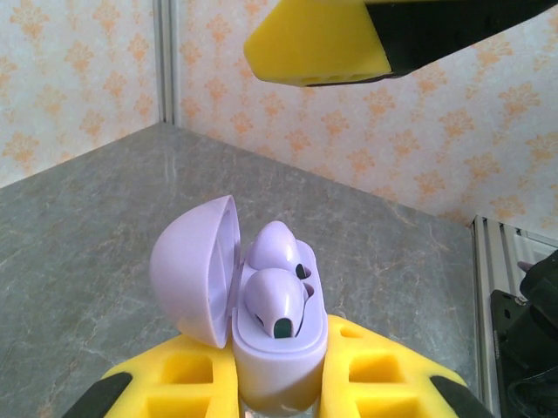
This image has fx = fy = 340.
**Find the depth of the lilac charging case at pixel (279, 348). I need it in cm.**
6.3 cm

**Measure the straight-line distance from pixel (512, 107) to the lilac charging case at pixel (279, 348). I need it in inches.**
25.7 in

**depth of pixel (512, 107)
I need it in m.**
0.554 m

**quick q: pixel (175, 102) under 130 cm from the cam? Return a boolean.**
True

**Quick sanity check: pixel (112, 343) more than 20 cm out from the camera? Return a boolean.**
True

